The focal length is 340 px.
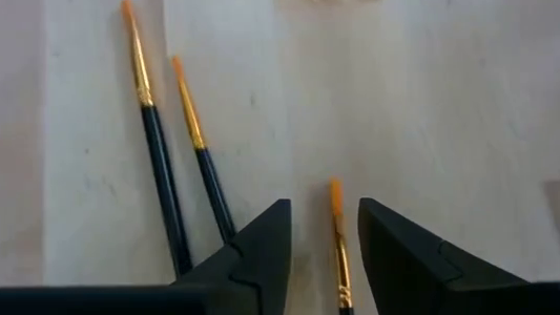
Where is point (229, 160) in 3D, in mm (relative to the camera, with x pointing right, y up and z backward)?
(-18, -1, -124)

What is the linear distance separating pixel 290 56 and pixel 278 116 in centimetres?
2.4

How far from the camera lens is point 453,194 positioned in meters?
0.118

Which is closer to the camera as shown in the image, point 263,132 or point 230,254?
point 230,254

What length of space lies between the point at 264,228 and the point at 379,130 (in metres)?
0.064

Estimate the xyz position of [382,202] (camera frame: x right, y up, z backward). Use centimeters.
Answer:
(3.6, -1.6, -11.9)

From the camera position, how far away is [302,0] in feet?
0.445

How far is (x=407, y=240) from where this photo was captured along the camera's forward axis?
0.075m

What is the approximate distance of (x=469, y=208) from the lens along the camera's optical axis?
0.117 meters

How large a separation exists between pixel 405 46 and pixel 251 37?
0.196 feet

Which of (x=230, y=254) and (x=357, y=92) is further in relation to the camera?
(x=357, y=92)

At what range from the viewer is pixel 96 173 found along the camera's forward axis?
124 mm

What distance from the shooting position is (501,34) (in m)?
0.130

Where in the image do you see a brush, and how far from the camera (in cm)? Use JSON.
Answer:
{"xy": [338, 255], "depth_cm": 11.5}

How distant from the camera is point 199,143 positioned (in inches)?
4.88

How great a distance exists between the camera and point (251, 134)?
0.125 meters

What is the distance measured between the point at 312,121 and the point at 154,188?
0.061 meters
